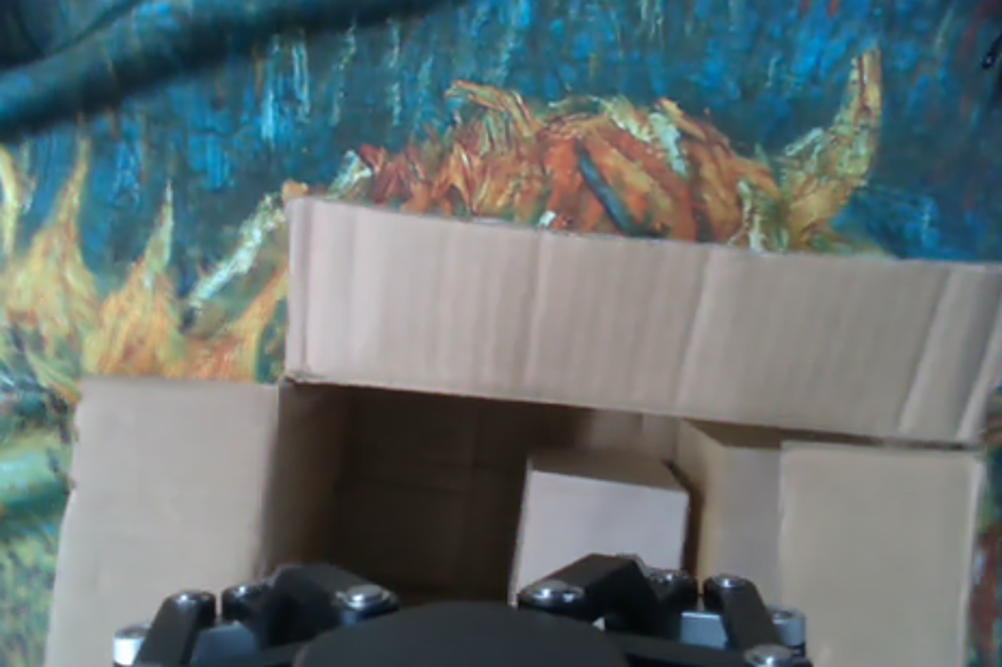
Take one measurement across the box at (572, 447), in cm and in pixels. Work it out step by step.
Actual size ≈ 25.7 cm
Endpoints: (78, 447), (975, 447)
Size in pixels = 975 - 78 = 897 px
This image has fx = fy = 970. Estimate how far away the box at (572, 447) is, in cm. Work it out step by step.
Depth = focal length × actual size / size in pixels = 970 × 25.7 / 897 = 27.8 cm
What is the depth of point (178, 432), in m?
0.28
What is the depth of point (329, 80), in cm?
42.1
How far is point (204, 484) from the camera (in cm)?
28.2
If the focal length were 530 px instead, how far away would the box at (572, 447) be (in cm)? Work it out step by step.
Depth = focal length × actual size / size in pixels = 530 × 25.7 / 897 = 15.2 cm
